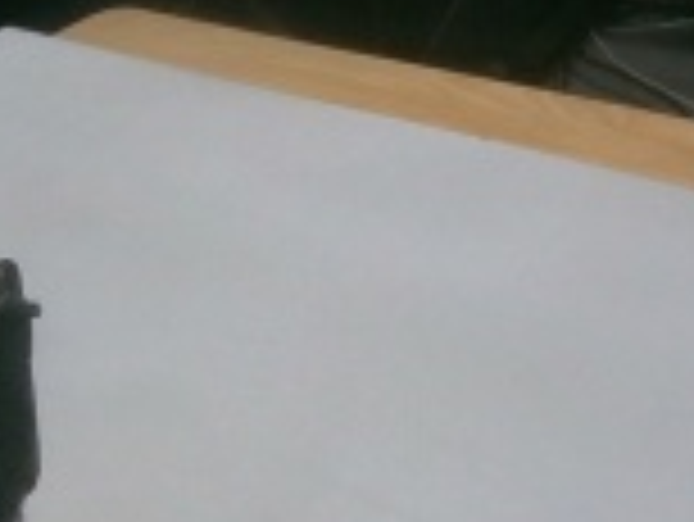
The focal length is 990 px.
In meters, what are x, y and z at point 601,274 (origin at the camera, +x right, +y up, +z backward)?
(0.107, -0.006, -0.406)

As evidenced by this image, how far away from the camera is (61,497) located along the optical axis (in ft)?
1.14

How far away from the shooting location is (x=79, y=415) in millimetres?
379

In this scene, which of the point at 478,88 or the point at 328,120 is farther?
the point at 478,88

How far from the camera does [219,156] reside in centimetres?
52.9

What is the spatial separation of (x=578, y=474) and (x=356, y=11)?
1.50 metres

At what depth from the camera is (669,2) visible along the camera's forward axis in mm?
2114

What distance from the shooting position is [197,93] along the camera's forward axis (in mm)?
594

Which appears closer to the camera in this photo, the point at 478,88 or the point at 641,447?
the point at 641,447

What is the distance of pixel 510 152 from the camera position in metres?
0.49

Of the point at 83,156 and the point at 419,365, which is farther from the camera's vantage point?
the point at 83,156

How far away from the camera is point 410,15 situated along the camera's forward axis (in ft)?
5.57

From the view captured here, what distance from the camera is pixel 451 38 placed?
1.69 m

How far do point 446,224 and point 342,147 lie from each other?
9.4cm

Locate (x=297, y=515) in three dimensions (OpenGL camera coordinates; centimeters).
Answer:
(-1.6, -8.3, -32.6)

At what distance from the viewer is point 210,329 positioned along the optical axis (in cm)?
41.1

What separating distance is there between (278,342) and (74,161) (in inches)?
8.15

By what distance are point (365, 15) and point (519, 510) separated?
4.945 ft

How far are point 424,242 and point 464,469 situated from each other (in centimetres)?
13.5

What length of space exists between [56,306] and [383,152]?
179mm

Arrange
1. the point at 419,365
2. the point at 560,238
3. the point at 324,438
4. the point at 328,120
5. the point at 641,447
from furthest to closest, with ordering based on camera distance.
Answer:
the point at 328,120, the point at 560,238, the point at 419,365, the point at 324,438, the point at 641,447

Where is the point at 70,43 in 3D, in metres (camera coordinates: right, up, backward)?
(-0.188, 0.149, -0.685)

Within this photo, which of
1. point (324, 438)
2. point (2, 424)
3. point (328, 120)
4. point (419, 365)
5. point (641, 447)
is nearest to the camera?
point (2, 424)
